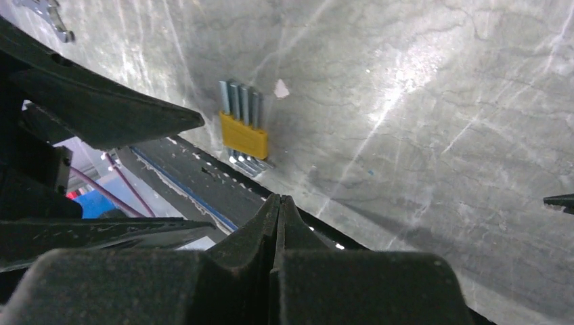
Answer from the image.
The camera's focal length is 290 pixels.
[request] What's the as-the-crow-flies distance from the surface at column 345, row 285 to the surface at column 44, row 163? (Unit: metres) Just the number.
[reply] 0.210
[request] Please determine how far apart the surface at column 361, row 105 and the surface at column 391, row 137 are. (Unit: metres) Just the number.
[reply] 0.017
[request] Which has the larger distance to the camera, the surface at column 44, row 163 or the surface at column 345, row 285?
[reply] surface at column 44, row 163
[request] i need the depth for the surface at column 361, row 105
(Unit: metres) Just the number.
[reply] 0.113
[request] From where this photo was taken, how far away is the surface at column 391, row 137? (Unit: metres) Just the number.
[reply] 0.111
